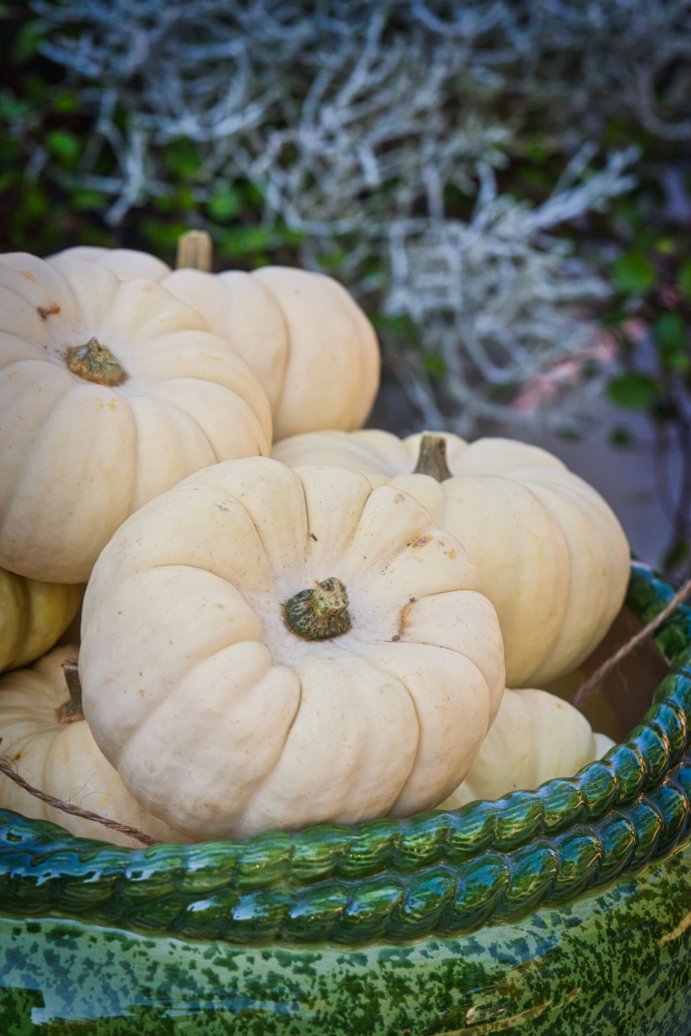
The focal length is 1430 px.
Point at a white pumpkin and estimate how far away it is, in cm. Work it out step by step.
Position in the image: (288, 651)
Endpoints: (83, 638), (502, 666)
Size in the image = √((502 - 83)² + (666 - 638)²) = 420 px
Physical size ≈ 9.3 cm
Distance from the camera = focal length × physical size / size in the image = 1430 × 9.3 / 420 = 31.7 cm
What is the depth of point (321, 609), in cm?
32.5
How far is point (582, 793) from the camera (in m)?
0.32
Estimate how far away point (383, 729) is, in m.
0.31
